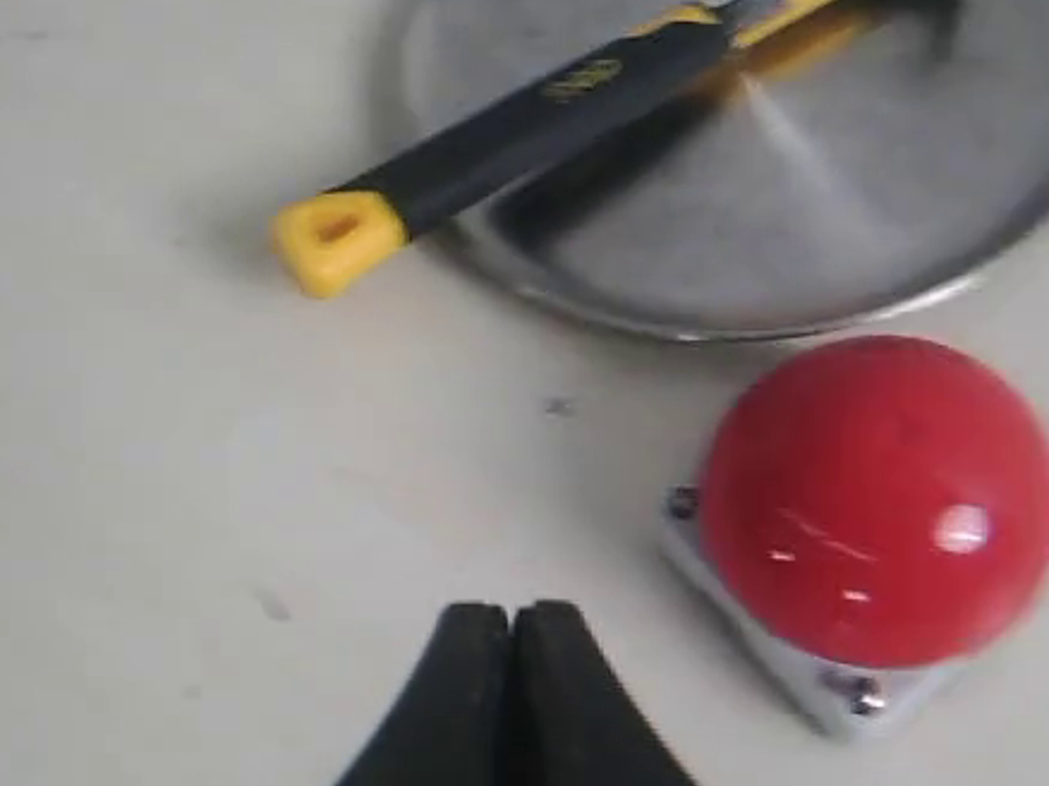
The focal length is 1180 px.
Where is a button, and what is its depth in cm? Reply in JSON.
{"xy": [884, 492], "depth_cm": 25.7}
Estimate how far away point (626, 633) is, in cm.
33.8
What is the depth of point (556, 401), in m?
0.38
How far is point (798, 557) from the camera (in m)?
0.26
